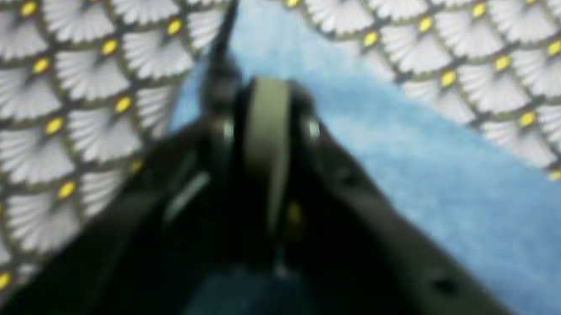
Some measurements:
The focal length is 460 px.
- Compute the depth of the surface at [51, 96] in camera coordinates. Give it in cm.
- Approx. 18.3 cm.
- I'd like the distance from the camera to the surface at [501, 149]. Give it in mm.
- Approx. 207 mm.
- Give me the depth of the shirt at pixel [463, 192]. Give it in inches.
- Approx. 7.4 in.
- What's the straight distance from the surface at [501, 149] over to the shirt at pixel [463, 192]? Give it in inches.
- Approx. 1.4 in.
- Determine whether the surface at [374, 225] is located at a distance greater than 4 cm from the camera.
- Yes.
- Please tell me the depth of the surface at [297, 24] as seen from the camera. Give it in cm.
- Approx. 20.6 cm.
